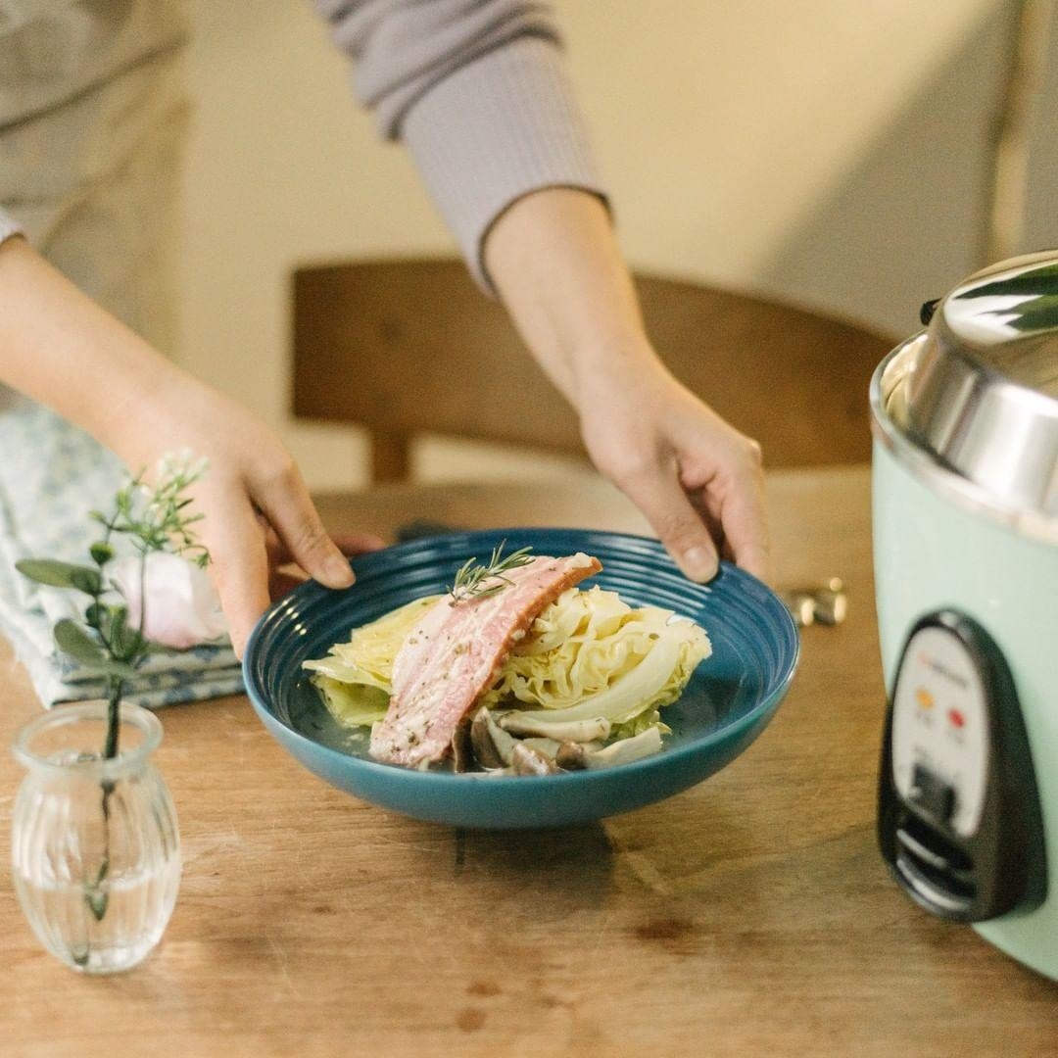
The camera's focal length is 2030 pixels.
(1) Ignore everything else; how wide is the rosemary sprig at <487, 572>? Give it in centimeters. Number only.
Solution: 1.7
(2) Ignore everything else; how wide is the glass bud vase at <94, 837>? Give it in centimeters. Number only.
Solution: 5.8
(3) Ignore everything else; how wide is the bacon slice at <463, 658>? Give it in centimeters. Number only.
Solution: 3.7
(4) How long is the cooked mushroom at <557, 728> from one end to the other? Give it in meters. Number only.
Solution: 0.042
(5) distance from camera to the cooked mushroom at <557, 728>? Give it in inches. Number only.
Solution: 30.4
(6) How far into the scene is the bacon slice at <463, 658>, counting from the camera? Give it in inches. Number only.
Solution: 30.8
